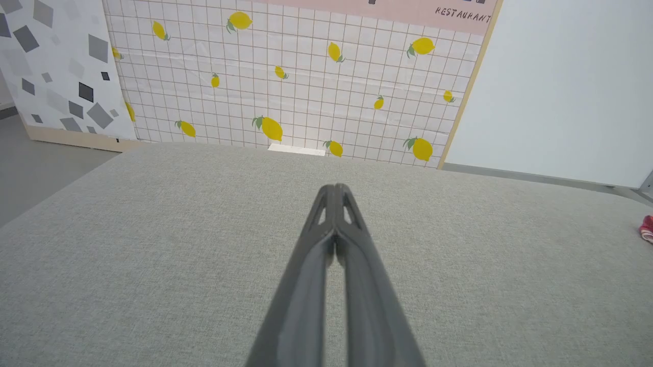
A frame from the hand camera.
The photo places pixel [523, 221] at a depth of 34 centimetres.
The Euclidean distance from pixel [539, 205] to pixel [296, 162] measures 40 centimetres.
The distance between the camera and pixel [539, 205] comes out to 39 centimetres.
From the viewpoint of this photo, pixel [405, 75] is 83 centimetres away.
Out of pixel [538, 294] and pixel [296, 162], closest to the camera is pixel [538, 294].
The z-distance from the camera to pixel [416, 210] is 33 centimetres.
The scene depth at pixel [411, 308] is 21 centimetres.
